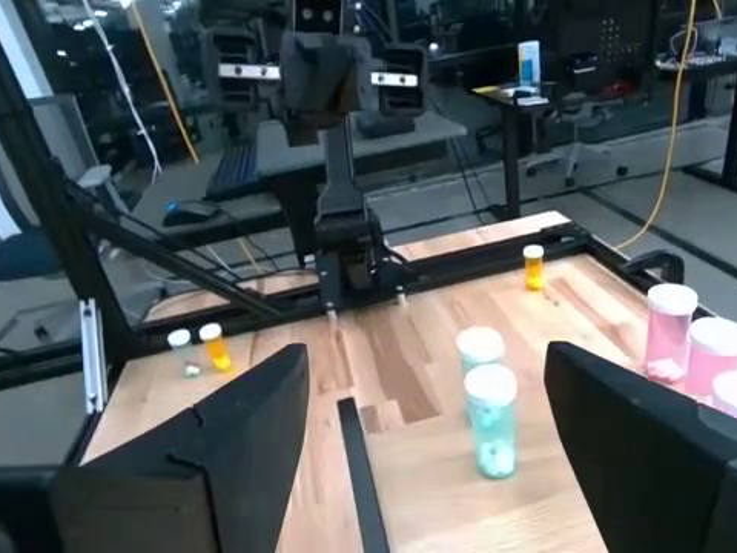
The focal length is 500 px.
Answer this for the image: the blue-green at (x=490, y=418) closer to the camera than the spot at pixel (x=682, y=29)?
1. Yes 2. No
1.
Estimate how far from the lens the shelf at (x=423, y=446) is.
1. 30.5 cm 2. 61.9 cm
1.
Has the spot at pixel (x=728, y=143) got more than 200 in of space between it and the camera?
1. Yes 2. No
2.
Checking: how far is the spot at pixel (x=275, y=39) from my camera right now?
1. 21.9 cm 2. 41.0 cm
2.
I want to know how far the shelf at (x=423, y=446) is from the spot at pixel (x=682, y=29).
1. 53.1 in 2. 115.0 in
2.
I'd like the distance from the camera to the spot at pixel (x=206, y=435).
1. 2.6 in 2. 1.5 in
1.
